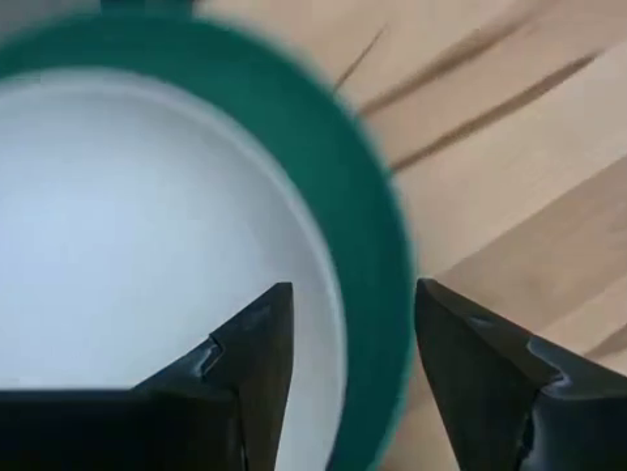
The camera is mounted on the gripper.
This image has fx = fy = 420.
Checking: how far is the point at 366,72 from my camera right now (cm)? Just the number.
20.8
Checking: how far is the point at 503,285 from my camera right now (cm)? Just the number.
19.3
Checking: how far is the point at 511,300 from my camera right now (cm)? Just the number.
19.2
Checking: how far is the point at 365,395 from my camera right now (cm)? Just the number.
16.8
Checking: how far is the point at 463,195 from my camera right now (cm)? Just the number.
19.8
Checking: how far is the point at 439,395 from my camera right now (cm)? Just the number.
9.0
